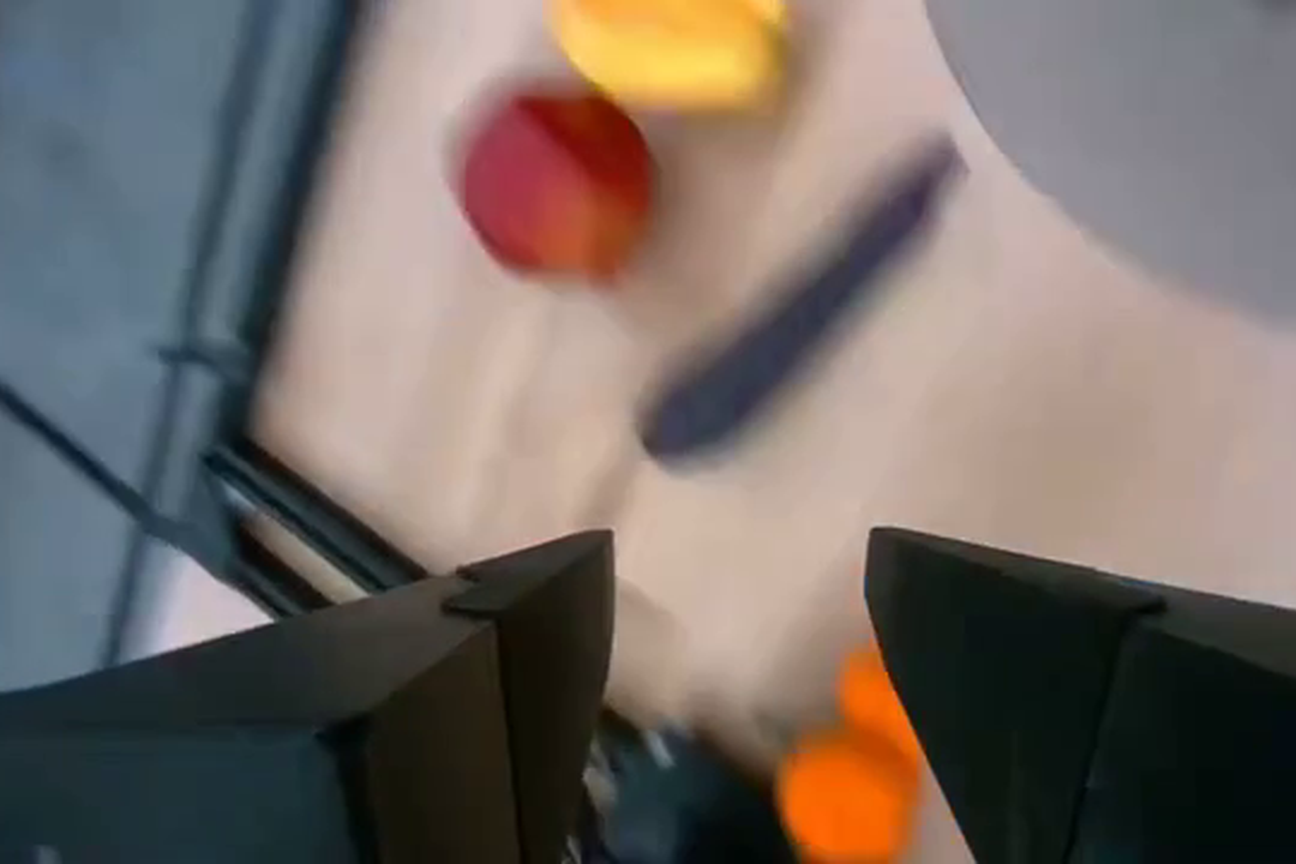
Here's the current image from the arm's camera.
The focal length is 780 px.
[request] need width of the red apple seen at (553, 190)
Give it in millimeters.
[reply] Approximately 84 mm
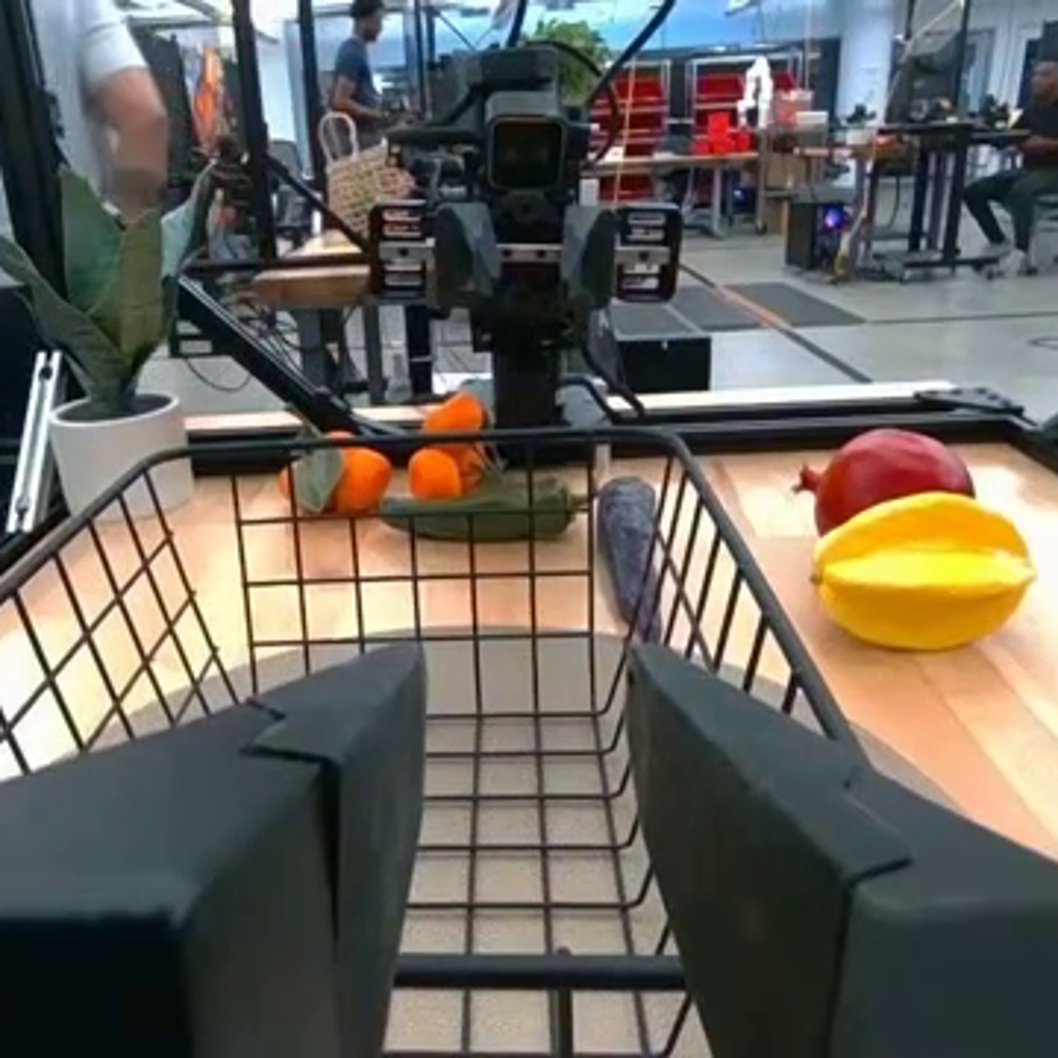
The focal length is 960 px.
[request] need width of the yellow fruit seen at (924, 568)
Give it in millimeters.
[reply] Approximately 95 mm
